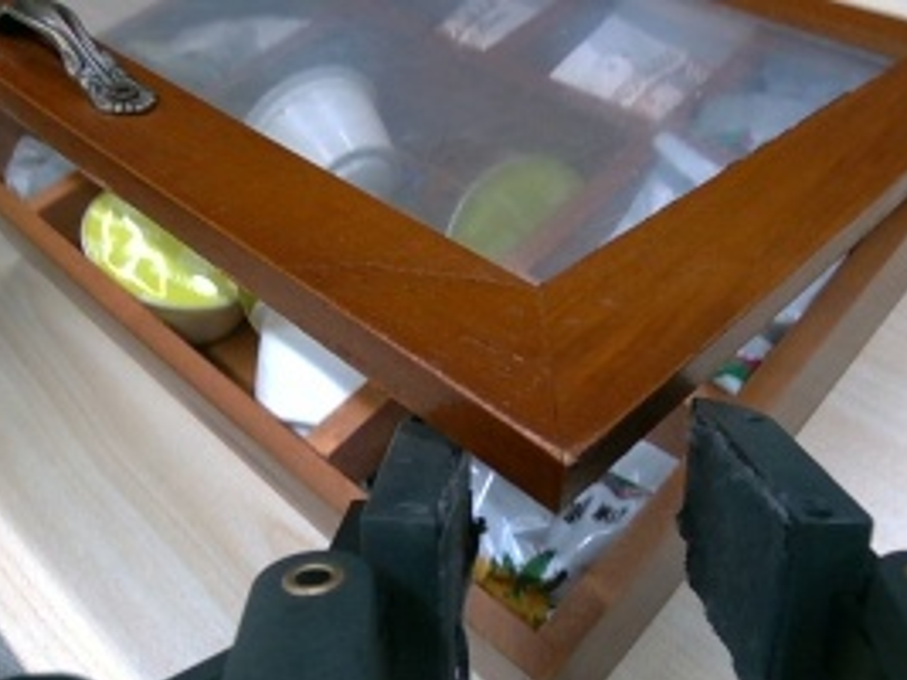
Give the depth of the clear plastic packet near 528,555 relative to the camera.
Depth: 0.151m.
